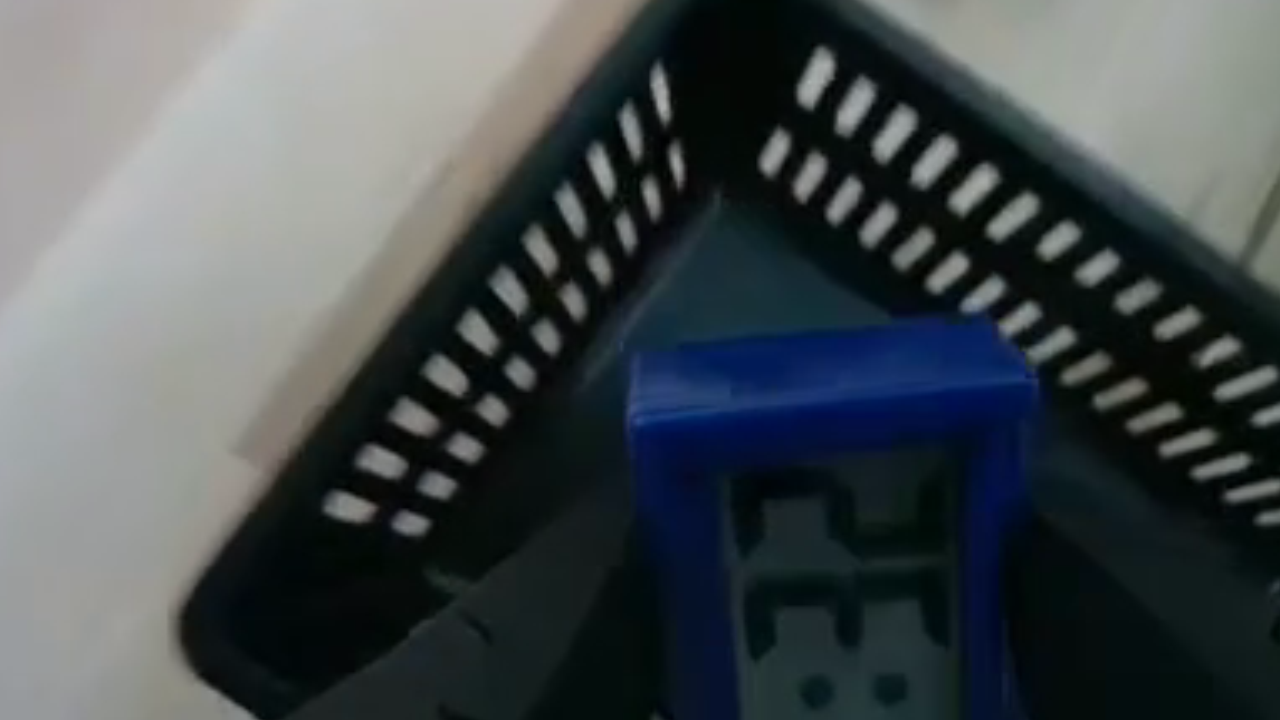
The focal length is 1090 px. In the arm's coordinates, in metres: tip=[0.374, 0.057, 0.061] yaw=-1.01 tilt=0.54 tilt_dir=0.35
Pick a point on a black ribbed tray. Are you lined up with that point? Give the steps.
Black ribbed tray: at (497, 209)
Spot straight below the gripper: (840, 510)
Offset right in the picture ≈ -0.036 m
Offset up in the picture ≈ 0.036 m
Picture right, in the arm's axes = (cos(yaw), sin(yaw)) = (cos(-1.01), sin(-1.01)) = (0.532, -0.847)
Picture up, in the arm's axes = (-sin(yaw), cos(yaw)) = (0.847, 0.532)
Move = offset right * picture right + offset up * picture up = -0.036 * (0.532, -0.847) + 0.036 * (0.847, 0.532) = (0.011, 0.050) m
Target = tip + move = (0.374, 0.057) + (0.011, 0.050) = (0.385, 0.107) m
Distance to move = sqrt(0.011^2 + 0.050^2) = 0.051 m
Lined up (within 0.02 m)? 0.051 >= 0.02, so no
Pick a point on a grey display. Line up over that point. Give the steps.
Grey display: at (832, 581)
Spot straight below the gripper: (840, 510)
Offset right in the picture ≈ -0.003 m
Offset up in the picture ≈ -0.006 m
Picture right, in the arm's axes = (cos(yaw), sin(yaw)) = (cos(-1.01), sin(-1.01)) = (0.532, -0.847)
Picture up, in the arm's axes = (-sin(yaw), cos(yaw)) = (0.847, 0.532)
Move = offset right * picture right + offset up * picture up = -0.003 * (0.532, -0.847) + (-0.006) * (0.847, 0.532) = (-0.007, -0.001) m
Target = tip + move = (0.374, 0.057) + (-0.007, -0.001) = (0.367, 0.056) m
Distance to move = sqrt((-0.007)^2 + (-0.001)^2) = 0.007 m
Lined up already (within 0.02 m)? 0.007 < 0.02, so yes
